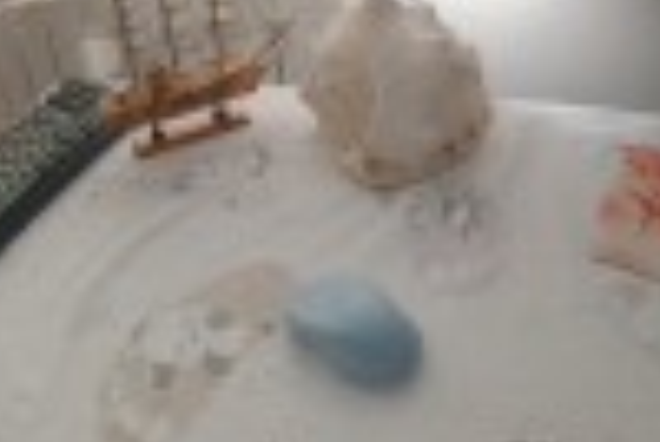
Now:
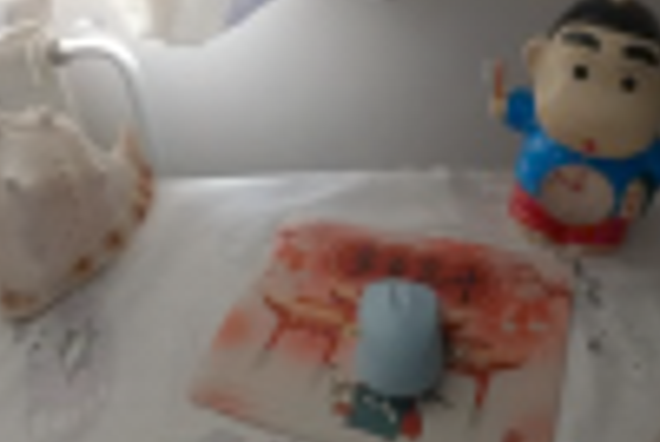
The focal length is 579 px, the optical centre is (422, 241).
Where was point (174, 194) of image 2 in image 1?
[508, 108]
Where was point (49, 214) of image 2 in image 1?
[449, 88]
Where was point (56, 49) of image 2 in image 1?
out of view
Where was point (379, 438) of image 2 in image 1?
out of view
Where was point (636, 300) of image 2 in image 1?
out of view
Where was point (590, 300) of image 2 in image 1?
out of view
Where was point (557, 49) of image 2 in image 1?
out of view
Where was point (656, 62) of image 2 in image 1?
out of view
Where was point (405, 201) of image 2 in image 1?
out of view
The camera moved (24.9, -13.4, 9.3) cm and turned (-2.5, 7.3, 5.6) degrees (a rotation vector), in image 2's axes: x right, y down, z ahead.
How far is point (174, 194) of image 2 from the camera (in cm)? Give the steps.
Match in image 1: (508, 108)
Lens distortion: too large to triangulate
Depth by eye ≈ 54.0 cm
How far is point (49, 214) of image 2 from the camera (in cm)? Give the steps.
Match in image 1: (449, 88)
Lens distortion: too large to triangulate
Depth by eye ≈ 39.7 cm
